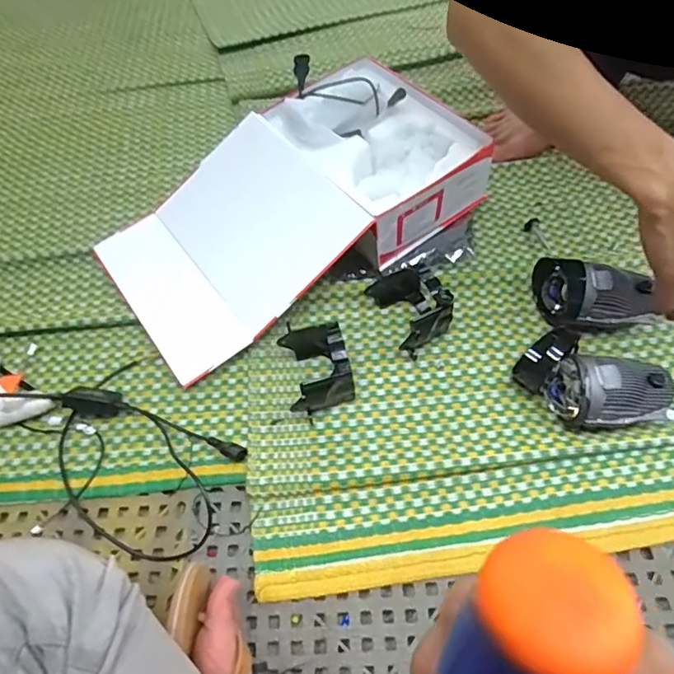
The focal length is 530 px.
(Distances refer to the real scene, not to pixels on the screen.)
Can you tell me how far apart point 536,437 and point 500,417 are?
4.5 cm

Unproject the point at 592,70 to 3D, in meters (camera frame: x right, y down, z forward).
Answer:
(0.228, -0.239, 0.471)

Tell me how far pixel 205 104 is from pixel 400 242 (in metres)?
0.484

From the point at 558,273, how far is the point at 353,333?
0.848ft

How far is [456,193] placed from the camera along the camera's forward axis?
27.91 inches

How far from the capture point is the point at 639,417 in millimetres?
559

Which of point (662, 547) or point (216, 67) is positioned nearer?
point (662, 547)

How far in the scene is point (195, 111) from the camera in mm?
925

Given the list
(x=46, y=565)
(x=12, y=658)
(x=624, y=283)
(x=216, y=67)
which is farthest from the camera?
(x=216, y=67)

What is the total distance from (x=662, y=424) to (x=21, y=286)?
2.759ft

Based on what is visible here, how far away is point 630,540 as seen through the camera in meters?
0.527

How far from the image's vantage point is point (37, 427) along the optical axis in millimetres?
634

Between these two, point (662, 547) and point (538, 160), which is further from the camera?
point (538, 160)

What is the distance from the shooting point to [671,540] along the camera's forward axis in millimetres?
526

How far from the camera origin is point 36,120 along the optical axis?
3.053ft

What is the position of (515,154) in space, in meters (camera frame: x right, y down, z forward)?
(0.279, -0.286, 0.824)

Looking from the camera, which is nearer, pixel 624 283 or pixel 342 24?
pixel 624 283

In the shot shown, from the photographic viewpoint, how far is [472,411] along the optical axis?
60.8 cm

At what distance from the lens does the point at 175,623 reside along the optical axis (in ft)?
1.382

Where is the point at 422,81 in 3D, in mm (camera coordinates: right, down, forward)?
(152, -456, 941)

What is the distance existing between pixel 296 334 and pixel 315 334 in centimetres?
2.6

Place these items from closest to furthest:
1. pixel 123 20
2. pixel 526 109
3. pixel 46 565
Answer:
pixel 46 565
pixel 526 109
pixel 123 20

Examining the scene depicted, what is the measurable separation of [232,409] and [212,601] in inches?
9.15
